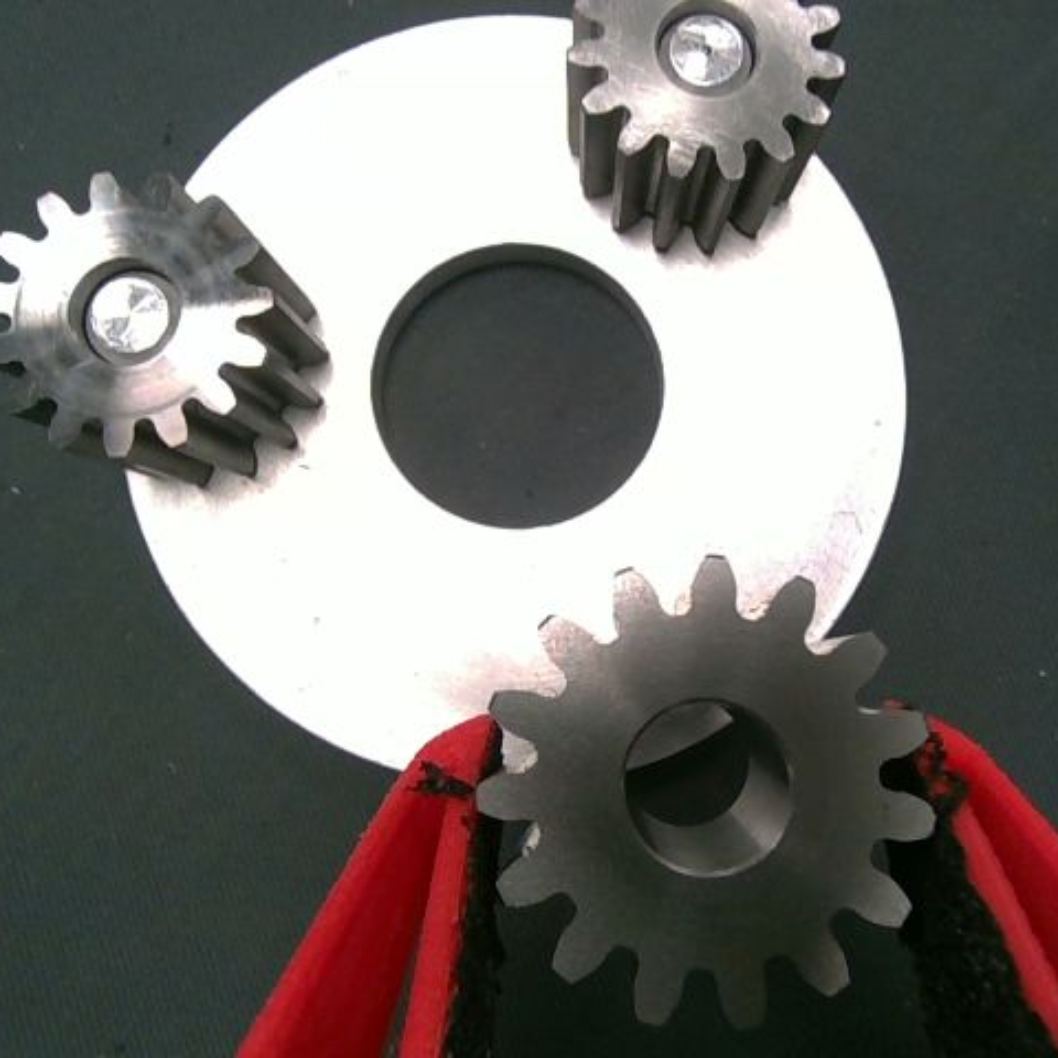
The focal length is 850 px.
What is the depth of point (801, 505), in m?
0.15
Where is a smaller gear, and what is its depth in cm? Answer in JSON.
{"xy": [159, 342], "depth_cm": 12.3}
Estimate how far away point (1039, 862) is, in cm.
7.0
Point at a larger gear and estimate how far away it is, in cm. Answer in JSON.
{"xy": [724, 893], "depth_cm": 7.5}
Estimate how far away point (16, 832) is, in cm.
14.7
